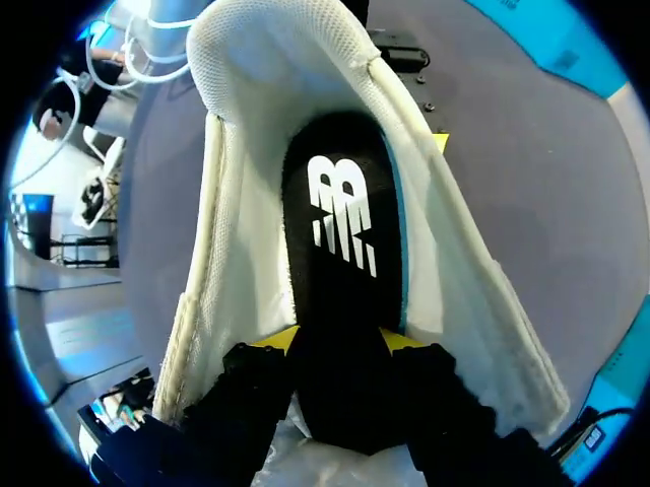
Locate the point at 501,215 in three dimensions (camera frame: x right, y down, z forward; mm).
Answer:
(112, -24, 116)

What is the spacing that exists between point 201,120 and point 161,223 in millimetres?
119

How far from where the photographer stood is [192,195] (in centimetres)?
16.0

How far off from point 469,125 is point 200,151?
0.236 m

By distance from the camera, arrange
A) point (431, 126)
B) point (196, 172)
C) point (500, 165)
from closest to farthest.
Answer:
point (431, 126)
point (500, 165)
point (196, 172)

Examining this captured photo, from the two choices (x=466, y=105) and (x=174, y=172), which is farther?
(x=174, y=172)

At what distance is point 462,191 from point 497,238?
0.041m

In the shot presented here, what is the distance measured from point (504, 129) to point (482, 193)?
0.068m

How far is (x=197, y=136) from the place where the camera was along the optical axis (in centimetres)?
16.1

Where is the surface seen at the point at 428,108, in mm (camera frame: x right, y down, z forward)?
(48, -76, 89)

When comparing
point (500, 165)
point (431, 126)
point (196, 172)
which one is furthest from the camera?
point (196, 172)

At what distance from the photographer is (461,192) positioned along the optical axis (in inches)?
4.79

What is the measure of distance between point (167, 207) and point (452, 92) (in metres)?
0.289

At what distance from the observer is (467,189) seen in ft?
0.396

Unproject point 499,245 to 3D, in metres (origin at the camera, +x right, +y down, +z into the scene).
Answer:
(0.109, -0.003, 0.116)

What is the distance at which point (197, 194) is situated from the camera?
0.159 metres

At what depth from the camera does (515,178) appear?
0.112 metres

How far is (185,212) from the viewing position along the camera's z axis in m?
0.162

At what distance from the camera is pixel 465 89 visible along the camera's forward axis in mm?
117

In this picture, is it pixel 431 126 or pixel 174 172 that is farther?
pixel 174 172

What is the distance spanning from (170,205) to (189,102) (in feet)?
0.448

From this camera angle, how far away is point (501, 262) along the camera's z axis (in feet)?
0.381
